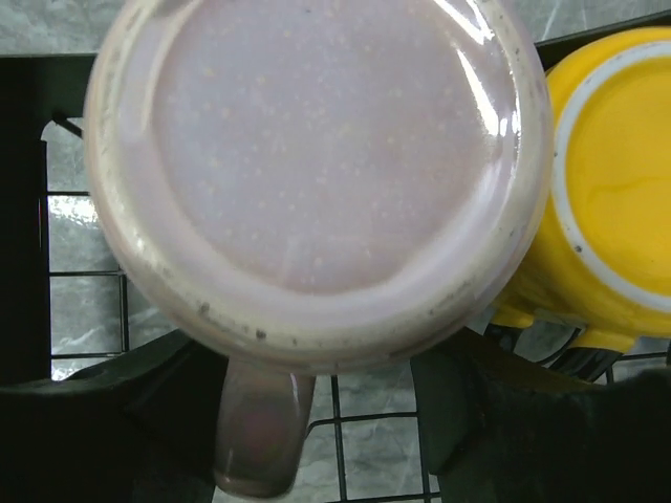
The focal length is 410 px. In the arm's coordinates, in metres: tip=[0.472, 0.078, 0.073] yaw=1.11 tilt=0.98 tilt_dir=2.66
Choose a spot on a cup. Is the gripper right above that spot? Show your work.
Cup: at (318, 173)
Going straight down, the gripper lands at: (328, 300)
Offset right in the picture: about -0.002 m
Offset up in the picture: about 0.024 m
Picture right, in the arm's axes = (cos(yaw), sin(yaw)) = (cos(1.11), sin(1.11)) = (0.445, 0.896)
Picture up, in the arm's axes = (-sin(yaw), cos(yaw)) = (-0.896, 0.445)
Move = offset right * picture right + offset up * picture up = -0.002 * (0.445, 0.896) + 0.024 * (-0.896, 0.445) = (-0.022, 0.009) m
Target = tip + move = (0.472, 0.078) + (-0.022, 0.009) = (0.450, 0.087) m
Length of the move = sqrt((-0.022)^2 + 0.009^2) = 0.024 m
Lined up (within 0.02 m)? 0.024 >= 0.02, so no
